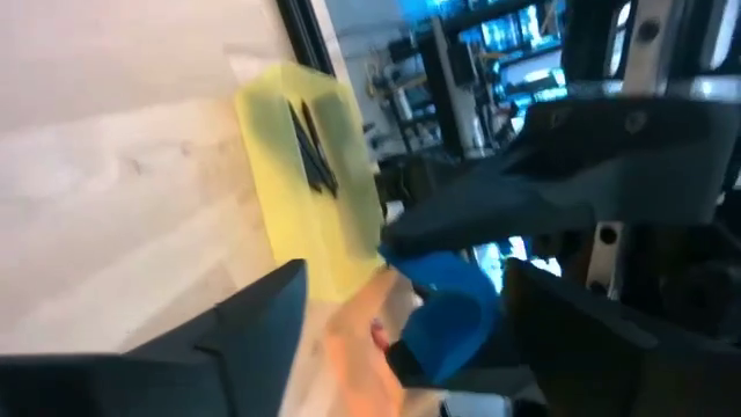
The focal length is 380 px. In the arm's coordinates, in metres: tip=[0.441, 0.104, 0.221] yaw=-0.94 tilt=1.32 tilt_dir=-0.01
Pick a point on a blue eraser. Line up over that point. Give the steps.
Blue eraser: at (449, 304)
Going straight down, the gripper lands: left of the picture
Gap right in the picture ≈ -0.001 m
Gap up in the picture ≈ -0.009 m
Picture right, in the arm's axes = (cos(yaw), sin(yaw)) = (cos(-0.94), sin(-0.94)) = (0.590, -0.808)
Picture up, in the arm's axes = (-sin(yaw), cos(yaw)) = (0.808, 0.590)
Move = gap right × picture right + gap up × picture up = -0.001 × (0.590, -0.808) + (-0.009) × (0.808, 0.590) = (-0.008, -0.005) m
Target = tip + move = (0.441, 0.104) + (-0.008, -0.005) = (0.433, 0.099) m
Length of the move = √((-0.008)² + (-0.005)²) = 0.009 m
Lined up before moving (within 0.02 m)? 0.009 < 0.02, so yes
